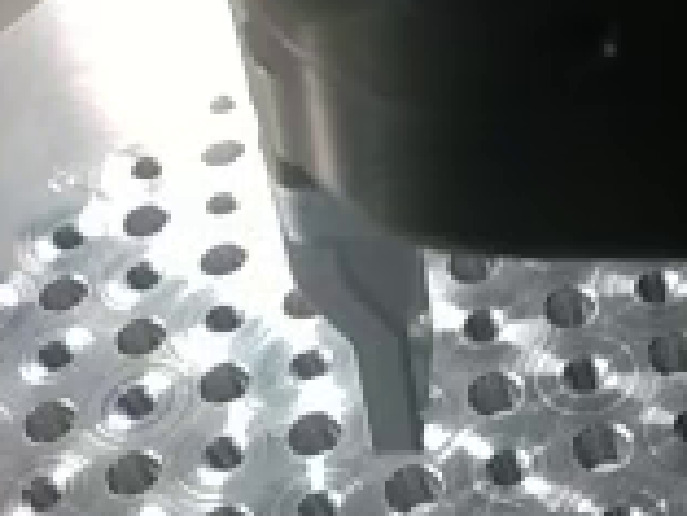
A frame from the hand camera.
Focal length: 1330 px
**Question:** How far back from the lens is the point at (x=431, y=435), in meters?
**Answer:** The point at (x=431, y=435) sits about 0.199m away.

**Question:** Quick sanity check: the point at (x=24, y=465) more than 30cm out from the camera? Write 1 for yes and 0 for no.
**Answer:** 0

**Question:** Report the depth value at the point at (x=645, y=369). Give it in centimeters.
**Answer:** The point at (x=645, y=369) sits about 19.6cm away.

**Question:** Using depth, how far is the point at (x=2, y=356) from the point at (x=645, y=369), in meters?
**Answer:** Around 0.109m, point to point.

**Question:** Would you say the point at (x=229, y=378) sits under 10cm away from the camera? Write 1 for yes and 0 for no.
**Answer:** 0

